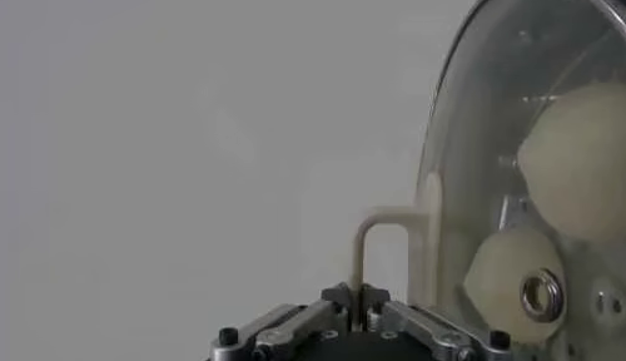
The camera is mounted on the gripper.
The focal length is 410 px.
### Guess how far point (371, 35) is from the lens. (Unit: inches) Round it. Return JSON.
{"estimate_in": 22}

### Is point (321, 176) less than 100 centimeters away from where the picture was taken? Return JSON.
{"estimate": true}

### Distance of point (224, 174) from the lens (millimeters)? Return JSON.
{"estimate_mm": 543}

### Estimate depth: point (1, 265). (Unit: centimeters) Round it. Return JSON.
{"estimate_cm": 54}

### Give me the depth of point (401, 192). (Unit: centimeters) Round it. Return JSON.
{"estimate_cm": 55}

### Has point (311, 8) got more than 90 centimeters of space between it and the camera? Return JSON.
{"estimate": false}

